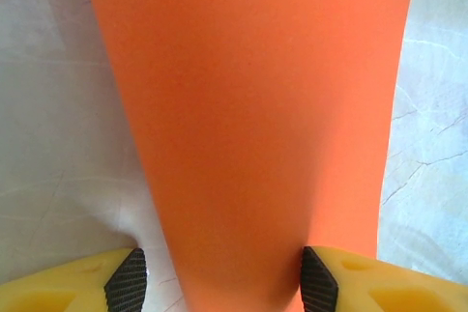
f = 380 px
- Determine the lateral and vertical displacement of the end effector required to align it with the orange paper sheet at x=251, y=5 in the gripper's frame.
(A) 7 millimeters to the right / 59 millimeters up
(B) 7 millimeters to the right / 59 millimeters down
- (A) 7 millimeters to the right / 59 millimeters up
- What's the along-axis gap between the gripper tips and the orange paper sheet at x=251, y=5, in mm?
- 14 millimeters
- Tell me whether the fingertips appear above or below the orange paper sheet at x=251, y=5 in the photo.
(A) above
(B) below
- (B) below
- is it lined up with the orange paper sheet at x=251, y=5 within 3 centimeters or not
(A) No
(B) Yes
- (A) No
